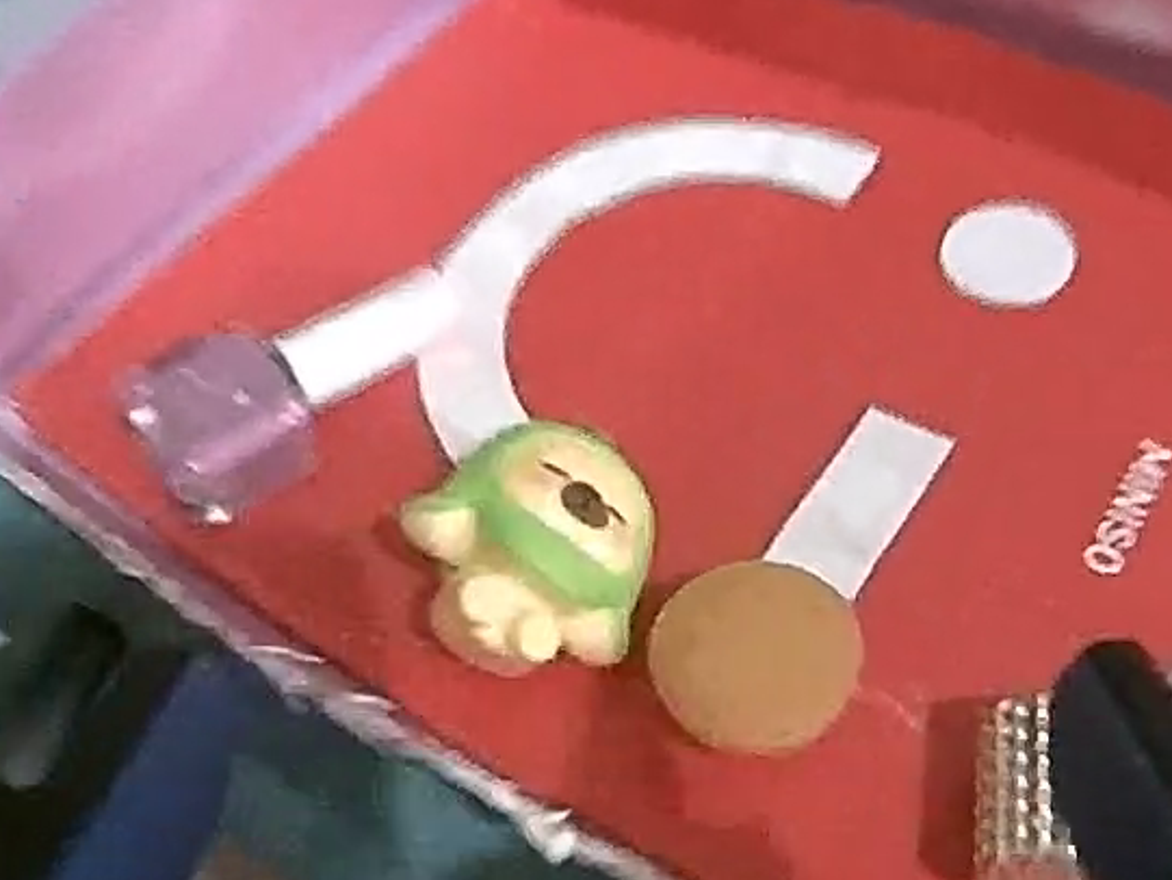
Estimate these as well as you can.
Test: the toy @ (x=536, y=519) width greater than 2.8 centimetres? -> Yes
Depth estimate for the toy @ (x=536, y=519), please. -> 230 millimetres
